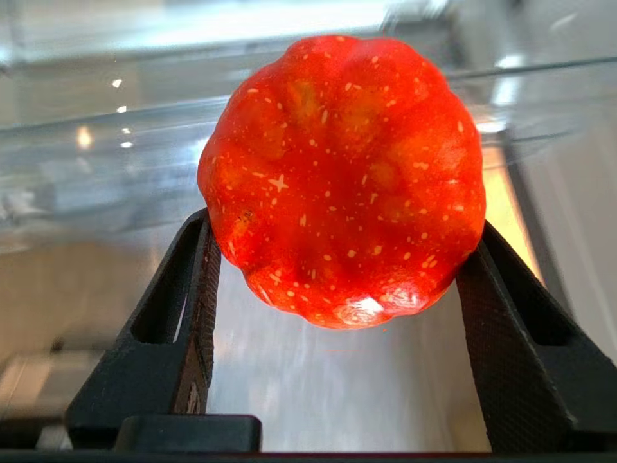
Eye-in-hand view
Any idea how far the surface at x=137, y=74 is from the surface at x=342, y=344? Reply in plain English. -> Just about 93.4 centimeters.
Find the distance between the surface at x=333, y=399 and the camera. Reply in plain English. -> 114.0 centimeters.
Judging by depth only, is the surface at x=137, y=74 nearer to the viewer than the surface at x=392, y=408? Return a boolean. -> True
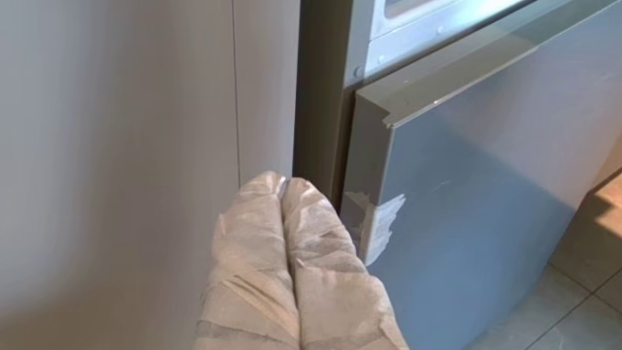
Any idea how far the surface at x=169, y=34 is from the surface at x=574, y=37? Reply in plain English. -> Just about 46.5 centimeters.
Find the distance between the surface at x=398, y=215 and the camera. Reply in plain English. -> 64.7 centimeters.
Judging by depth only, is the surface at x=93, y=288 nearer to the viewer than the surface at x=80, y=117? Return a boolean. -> False
